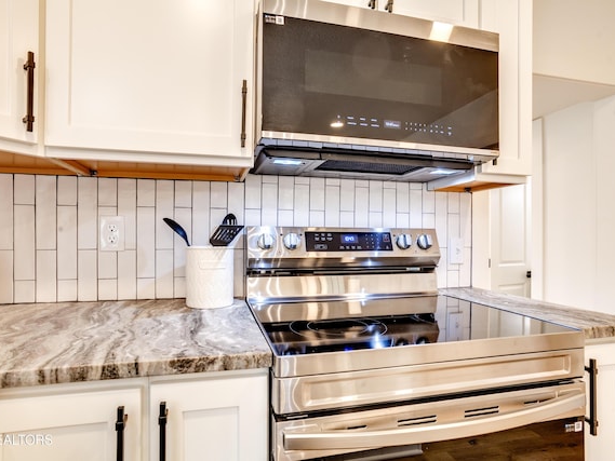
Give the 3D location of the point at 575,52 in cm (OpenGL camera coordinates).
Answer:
(141, 94, -186)

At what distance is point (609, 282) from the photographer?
2015 mm

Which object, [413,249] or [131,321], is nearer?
[131,321]

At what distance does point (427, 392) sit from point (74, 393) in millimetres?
777

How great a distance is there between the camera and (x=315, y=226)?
4.78 ft

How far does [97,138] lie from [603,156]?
259 centimetres

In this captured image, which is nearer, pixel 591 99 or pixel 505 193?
pixel 591 99

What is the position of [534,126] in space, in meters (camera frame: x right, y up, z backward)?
(1.70, 0.78, -2.65)

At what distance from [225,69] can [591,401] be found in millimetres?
1473

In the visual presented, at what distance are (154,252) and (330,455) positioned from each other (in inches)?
36.6

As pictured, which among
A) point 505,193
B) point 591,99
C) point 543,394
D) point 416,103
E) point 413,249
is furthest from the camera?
point 505,193

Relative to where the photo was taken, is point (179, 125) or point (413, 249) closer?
point (179, 125)

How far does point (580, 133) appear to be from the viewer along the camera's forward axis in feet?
7.37

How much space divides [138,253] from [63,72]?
24.7 inches

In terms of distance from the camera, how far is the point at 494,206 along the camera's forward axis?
2.81 m

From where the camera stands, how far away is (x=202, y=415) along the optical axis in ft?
2.50

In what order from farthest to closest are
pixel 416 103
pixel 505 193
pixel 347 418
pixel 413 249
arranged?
pixel 505 193, pixel 413 249, pixel 416 103, pixel 347 418

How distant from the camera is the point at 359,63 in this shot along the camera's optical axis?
1.08 meters

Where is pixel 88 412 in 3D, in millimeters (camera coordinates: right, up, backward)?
(-449, -373, -702)

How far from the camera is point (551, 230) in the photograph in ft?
7.98

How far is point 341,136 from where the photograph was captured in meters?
1.05

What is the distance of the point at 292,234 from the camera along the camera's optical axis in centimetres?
132

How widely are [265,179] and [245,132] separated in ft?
1.24
